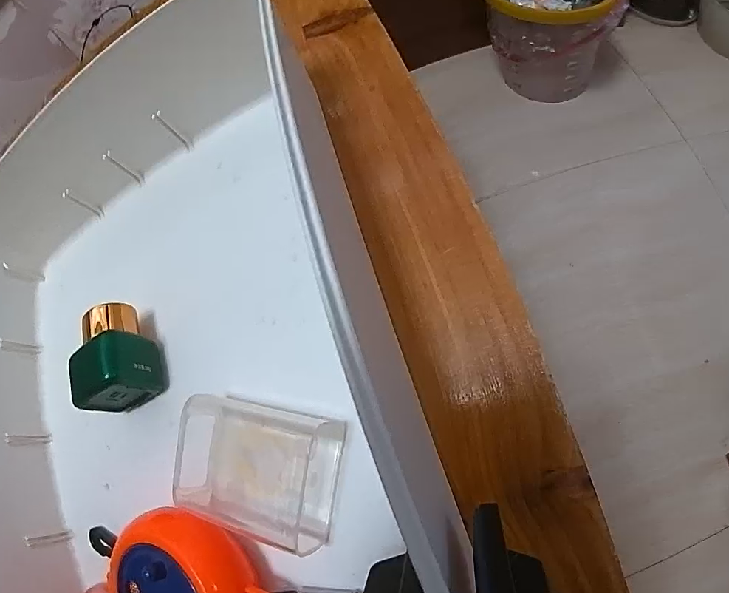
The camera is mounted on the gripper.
Input: What is the direct line distance between pixel (107, 353) and pixel (311, 210) (metres)?
Output: ~0.133 m
Input: What is the direct line distance between pixel (283, 374) and pixel (203, 335) (metres)?
Output: ~0.048 m
Input: What is the direct line distance between pixel (724, 572) and pixel (460, 16) (metres)?
Output: ~1.304 m
Input: depth of pixel (107, 353)
[metres]
Output: ~0.175 m
Input: is pixel (311, 210) more distant from the lens than pixel (203, 335)
Output: no
